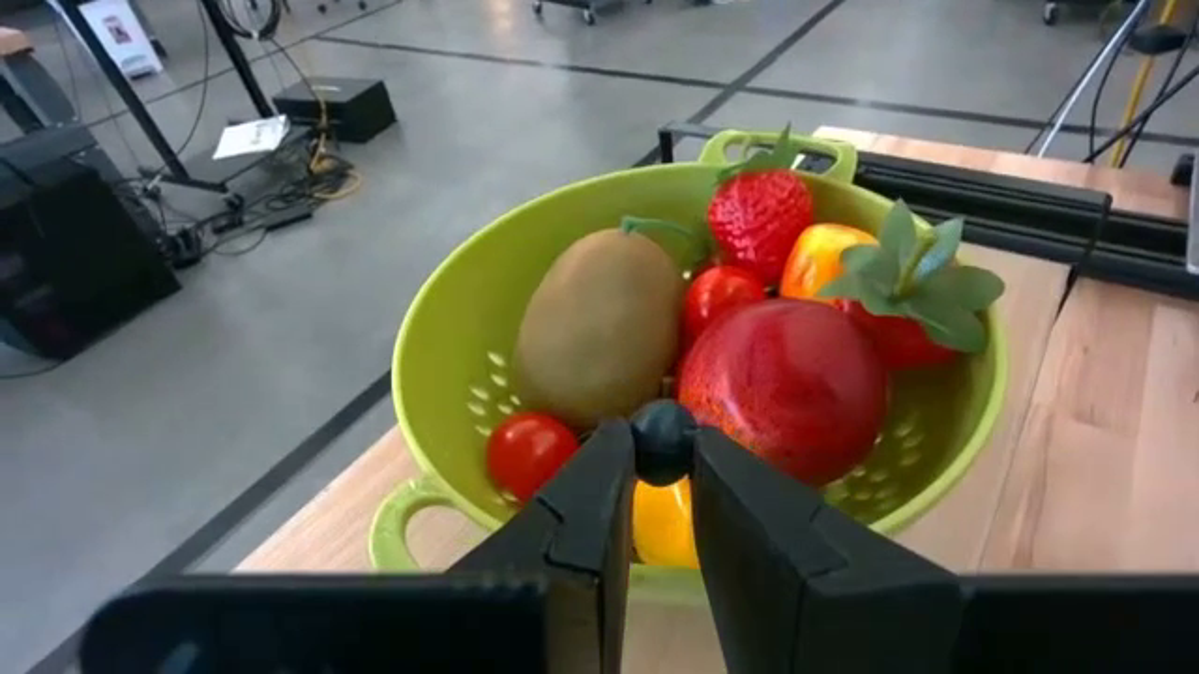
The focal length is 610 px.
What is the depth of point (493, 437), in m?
0.168
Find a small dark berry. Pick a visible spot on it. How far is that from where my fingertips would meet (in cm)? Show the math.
Where the fingertips would meet: pixel (661, 449), depth ≈ 11.0 cm
Small dark berry: pixel (662, 435), depth ≈ 10.4 cm
Ahead = object depth − fingertip depth = 10.4 − 11.0 = -0.6 cm
Right of the fingertips ≈ 0.0 cm
Down from the fingertips ≈ -0.3 cm
Distance = √(ahead² + right² + down²) = √((-0.6)² + 0.0² + (-0.3)²) = 0.7 cm
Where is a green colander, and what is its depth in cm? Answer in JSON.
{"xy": [450, 319], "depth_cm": 18.1}
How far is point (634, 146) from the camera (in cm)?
262.6
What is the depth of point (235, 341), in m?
2.012
